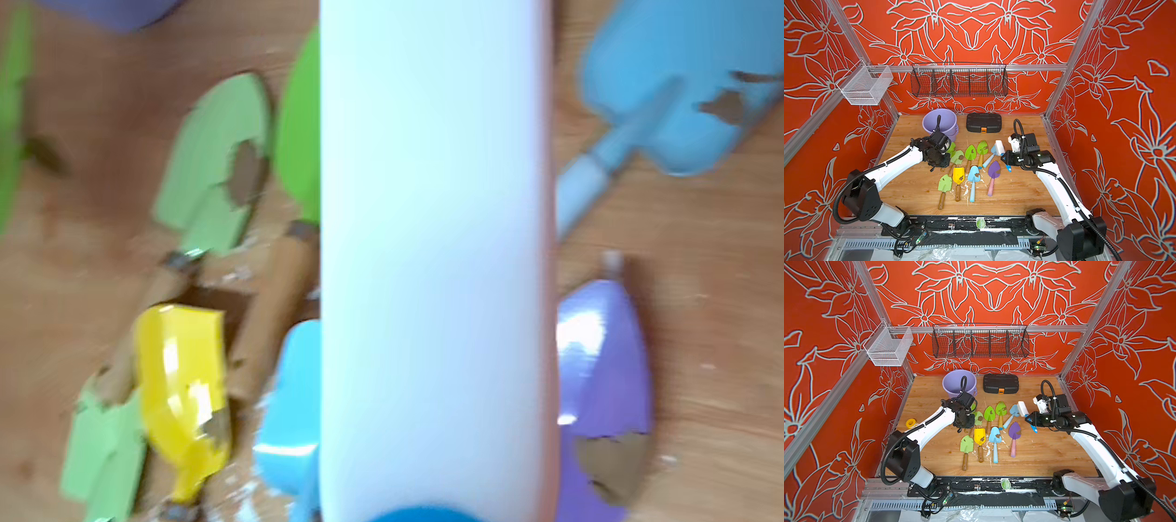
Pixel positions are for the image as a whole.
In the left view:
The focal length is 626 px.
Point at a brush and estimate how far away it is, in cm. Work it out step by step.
Pixel: (436, 160)
Edge pixels: (322, 387), (557, 387)
Apparent size = 557 - 322 = 235 px
Actual size ≈ 2.8 cm
Distance from the camera = focal length * actual size / apparent size = 626 * 2.8 / 235 = 7.5 cm
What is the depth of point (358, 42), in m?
0.078
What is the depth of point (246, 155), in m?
0.362
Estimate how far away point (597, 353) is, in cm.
24.6
